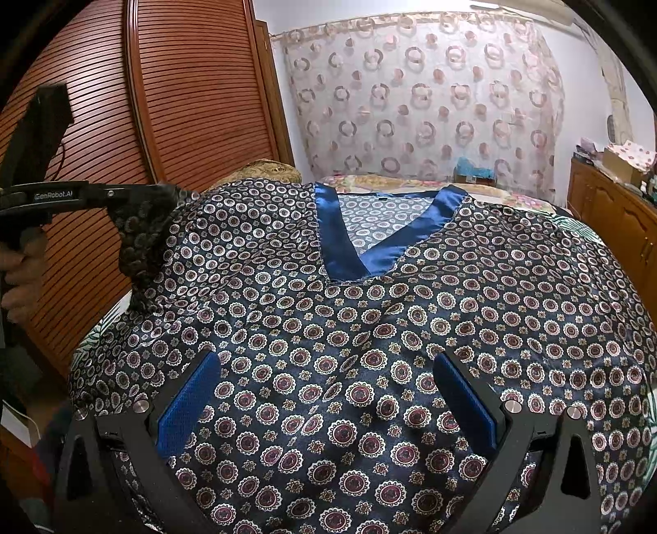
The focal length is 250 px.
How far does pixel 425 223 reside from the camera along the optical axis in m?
0.36

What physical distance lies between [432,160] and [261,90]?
1.31 metres

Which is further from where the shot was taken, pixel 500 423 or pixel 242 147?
pixel 242 147

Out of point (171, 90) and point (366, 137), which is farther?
point (366, 137)

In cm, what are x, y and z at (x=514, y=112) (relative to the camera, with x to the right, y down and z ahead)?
(130.6, -116.7, 111.8)

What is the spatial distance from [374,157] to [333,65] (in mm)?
870

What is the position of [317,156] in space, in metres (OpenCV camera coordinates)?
(-0.081, -1.100, 2.103)

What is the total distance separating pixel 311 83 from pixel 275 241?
6.694 ft

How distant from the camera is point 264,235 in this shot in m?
0.39

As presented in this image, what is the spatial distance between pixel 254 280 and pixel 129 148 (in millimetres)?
781

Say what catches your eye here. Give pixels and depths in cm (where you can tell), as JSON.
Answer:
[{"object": "bright blue V-neck band", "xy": [341, 251]}, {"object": "dark blue satin shirt", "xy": [370, 321]}, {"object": "brown slatted wardrobe doors", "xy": [173, 103], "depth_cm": 66.2}, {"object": "wooden dresser", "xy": [612, 214]}, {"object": "sleeve", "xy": [140, 247]}]

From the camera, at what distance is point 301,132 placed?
201.3 cm

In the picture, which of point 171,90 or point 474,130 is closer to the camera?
point 171,90

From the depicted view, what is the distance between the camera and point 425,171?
69.06 inches

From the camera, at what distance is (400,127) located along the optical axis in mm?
1634

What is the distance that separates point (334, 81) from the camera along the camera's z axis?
1.59m

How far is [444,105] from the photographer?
1381 mm

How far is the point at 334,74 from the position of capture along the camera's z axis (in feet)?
5.10
